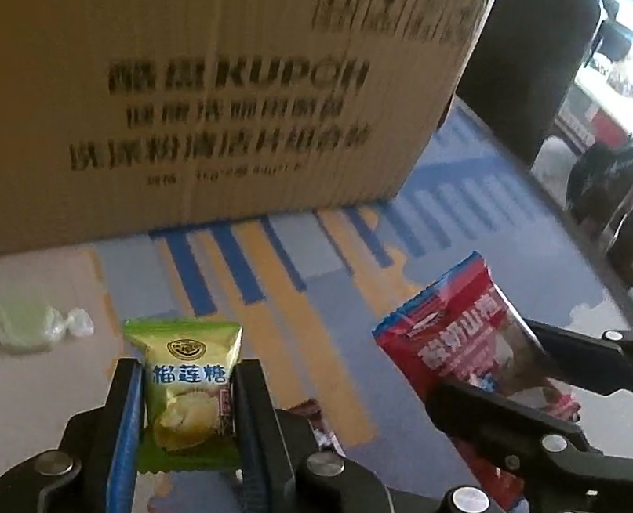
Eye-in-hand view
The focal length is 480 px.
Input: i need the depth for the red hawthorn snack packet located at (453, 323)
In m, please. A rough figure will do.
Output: 0.16
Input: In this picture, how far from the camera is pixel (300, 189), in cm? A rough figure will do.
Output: 23
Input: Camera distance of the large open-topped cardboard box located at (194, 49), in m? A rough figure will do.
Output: 0.15
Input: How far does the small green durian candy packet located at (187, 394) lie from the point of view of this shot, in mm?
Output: 109
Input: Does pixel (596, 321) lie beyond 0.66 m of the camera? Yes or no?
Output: No.
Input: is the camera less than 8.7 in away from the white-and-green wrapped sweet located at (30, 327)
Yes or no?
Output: Yes.
